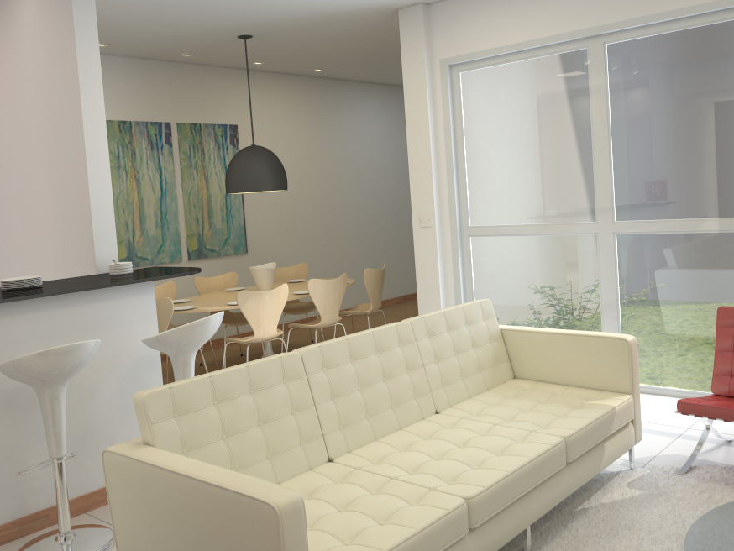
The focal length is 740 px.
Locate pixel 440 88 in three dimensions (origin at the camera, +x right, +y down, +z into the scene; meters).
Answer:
(0.63, -1.60, 6.27)

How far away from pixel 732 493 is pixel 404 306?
7053 mm

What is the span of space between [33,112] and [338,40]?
3.38 m

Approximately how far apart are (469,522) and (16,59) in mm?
4404

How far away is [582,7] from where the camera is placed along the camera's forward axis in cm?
534

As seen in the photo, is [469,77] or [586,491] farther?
[469,77]

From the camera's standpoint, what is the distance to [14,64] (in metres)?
5.20

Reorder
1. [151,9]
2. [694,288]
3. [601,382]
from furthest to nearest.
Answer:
1. [151,9]
2. [694,288]
3. [601,382]

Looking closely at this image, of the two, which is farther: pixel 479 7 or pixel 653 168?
pixel 479 7

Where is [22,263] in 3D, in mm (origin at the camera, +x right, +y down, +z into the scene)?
(-2503, -91, 5474)

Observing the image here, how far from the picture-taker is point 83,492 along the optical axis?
4.09 m

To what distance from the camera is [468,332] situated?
423 cm

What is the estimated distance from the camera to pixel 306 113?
9478 millimetres

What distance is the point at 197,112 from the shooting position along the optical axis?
8260mm

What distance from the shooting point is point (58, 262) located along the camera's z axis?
201 inches

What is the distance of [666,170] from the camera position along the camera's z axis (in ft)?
16.9

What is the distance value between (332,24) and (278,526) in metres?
5.56

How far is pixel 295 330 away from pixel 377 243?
1.99m

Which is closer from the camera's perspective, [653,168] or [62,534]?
[62,534]

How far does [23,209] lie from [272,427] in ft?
10.6

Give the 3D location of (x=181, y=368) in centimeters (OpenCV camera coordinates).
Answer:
(-100, 50, 407)

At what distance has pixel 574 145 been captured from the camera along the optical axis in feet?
18.4

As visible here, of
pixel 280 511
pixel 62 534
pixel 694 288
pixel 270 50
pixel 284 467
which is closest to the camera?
pixel 280 511
